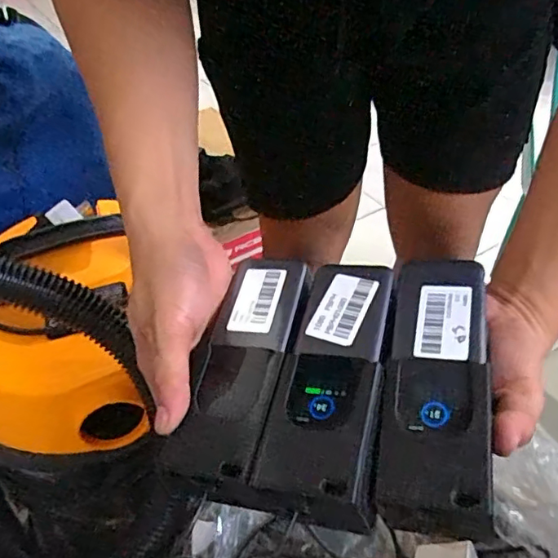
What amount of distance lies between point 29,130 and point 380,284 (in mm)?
683

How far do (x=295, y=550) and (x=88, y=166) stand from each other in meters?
0.69

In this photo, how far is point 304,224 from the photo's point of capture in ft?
2.11

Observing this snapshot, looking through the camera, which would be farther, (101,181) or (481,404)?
(101,181)

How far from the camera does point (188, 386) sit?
32.7cm

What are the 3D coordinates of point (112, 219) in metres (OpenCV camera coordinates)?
(-0.165, -0.060, 0.541)

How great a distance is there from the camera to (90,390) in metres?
0.48

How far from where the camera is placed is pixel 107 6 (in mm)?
350

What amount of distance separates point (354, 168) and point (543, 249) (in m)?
0.30

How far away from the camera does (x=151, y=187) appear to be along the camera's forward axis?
354 millimetres

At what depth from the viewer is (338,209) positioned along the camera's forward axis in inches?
25.35

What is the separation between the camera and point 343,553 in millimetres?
463

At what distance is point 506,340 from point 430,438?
0.11 meters

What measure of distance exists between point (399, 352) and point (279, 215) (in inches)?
13.75

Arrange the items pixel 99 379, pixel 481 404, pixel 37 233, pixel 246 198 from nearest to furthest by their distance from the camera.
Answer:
pixel 481 404, pixel 99 379, pixel 37 233, pixel 246 198

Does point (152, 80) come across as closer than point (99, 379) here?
Yes

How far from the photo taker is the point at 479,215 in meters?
0.60

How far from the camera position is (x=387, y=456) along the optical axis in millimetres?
296

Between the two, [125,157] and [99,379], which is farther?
[99,379]

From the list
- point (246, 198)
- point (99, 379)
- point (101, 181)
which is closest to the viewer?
point (99, 379)

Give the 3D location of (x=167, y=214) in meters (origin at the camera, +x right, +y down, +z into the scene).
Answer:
(-0.072, -0.042, 0.355)

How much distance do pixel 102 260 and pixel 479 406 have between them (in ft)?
1.51

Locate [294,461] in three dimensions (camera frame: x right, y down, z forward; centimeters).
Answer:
(0.9, 9.8, 29.7)
